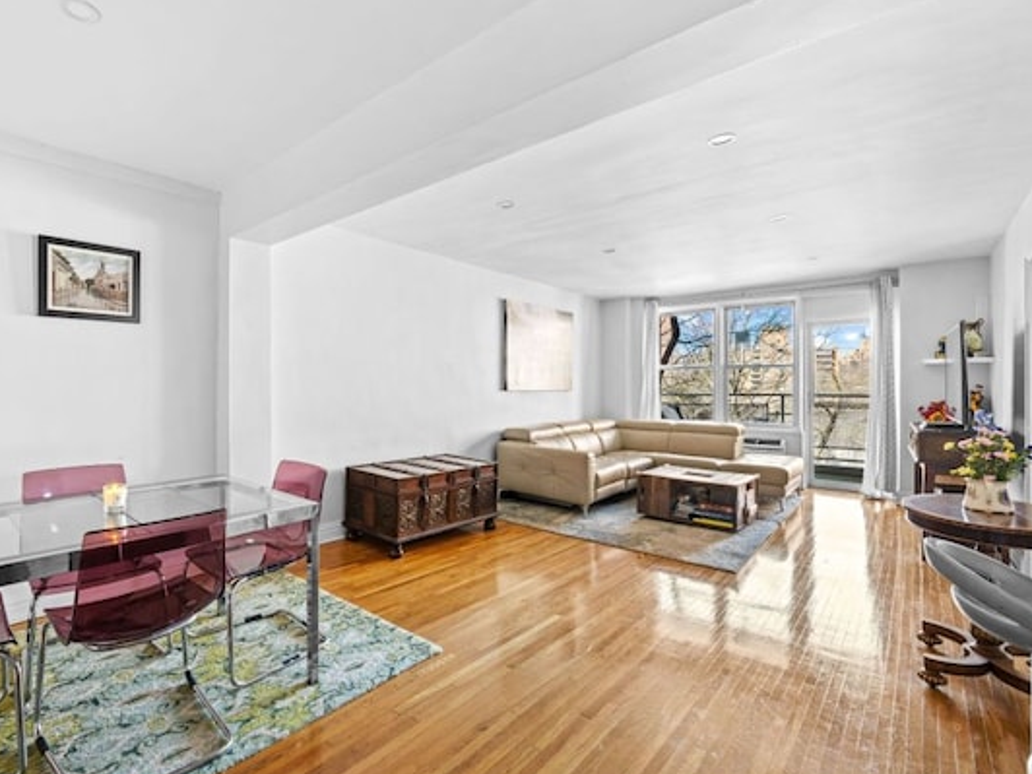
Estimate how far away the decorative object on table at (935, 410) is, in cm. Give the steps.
Edge pixels: (917, 414), (954, 411)
True size ≈ 32.4 cm
Size in pixels = √((954 − 917)² + (414 − 411)²) = 37 px
Focal length ≈ 540 px
Distance = focal length × true size ÷ size in pixels = 540 × 32.4 ÷ 37 = 472.9 cm
